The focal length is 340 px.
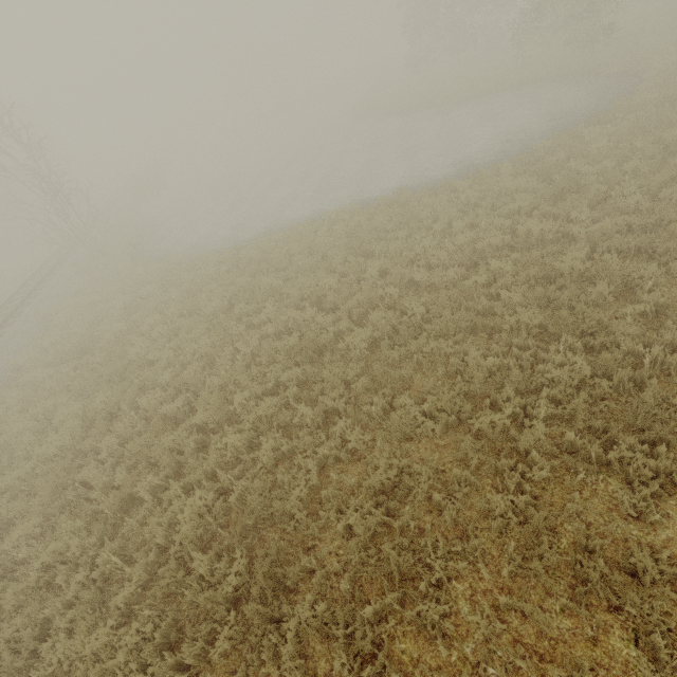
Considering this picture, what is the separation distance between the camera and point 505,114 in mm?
18031

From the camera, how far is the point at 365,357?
7656 mm

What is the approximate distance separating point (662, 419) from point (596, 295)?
254 centimetres

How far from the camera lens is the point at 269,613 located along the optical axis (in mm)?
4324

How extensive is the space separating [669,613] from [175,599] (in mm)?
6219

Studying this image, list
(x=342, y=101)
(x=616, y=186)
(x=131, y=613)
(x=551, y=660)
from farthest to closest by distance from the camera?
(x=342, y=101) → (x=616, y=186) → (x=131, y=613) → (x=551, y=660)

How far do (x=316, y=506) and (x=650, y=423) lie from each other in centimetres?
494

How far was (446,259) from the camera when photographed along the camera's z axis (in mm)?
8836

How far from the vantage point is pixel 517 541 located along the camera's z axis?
14.2 ft

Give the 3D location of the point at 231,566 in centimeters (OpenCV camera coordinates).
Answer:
(-163, 345, 512)

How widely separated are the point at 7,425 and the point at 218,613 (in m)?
9.17

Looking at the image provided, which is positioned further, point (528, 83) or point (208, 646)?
point (528, 83)

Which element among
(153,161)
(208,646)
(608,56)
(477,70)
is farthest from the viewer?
(153,161)

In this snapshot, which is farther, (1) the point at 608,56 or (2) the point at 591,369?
(1) the point at 608,56

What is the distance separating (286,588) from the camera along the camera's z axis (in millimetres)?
4758

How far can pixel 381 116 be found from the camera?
28141mm

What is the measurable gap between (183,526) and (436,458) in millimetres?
4082

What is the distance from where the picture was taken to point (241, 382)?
24.7ft

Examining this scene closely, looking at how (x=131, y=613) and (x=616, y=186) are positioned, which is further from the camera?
(x=616, y=186)

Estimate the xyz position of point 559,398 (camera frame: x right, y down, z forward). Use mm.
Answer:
(3482, 944, 5344)

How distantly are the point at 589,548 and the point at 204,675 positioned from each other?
16.5ft

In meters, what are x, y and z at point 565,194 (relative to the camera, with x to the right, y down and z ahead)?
(6.32, -4.02, 9.42)
